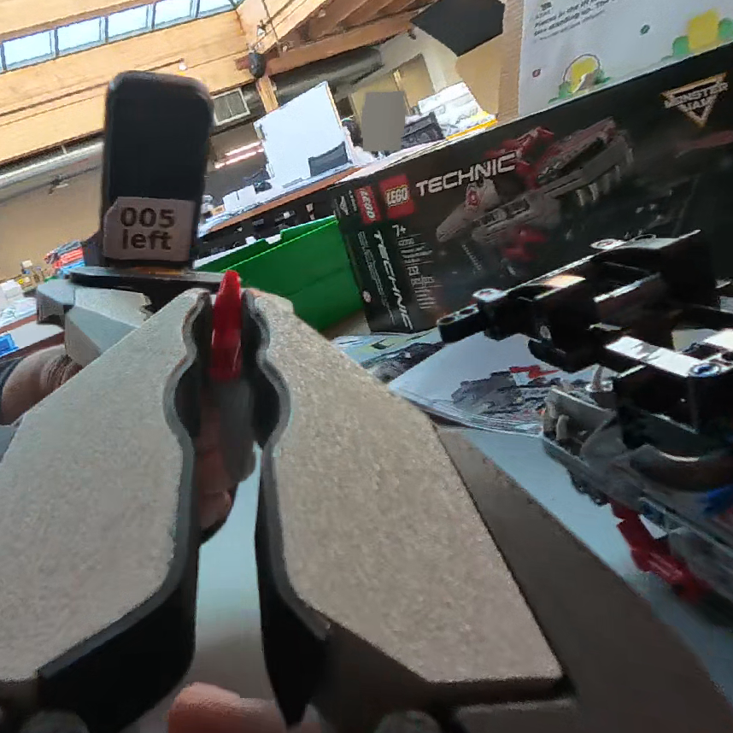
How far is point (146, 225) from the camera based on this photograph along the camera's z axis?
0.29 metres

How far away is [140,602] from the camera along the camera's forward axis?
0.07 m

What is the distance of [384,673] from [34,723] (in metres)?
0.03

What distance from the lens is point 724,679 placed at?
19.4 cm

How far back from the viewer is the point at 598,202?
0.43m

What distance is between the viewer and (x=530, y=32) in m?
0.61

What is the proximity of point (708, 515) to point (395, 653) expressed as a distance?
0.14m

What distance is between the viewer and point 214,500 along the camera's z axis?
0.27m

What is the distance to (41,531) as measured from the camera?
0.07m

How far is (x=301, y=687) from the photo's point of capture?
75 millimetres

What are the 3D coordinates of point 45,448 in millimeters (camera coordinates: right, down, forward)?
(-43, 11, 85)

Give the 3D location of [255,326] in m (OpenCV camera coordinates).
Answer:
(-0.021, -0.007, 0.119)

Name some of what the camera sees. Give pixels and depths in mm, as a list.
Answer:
- Lego box [607,200]: 423 mm
- booklet [456,378]: 433 mm
- green bin [288,262]: 704 mm

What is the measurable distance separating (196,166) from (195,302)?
0.624 feet
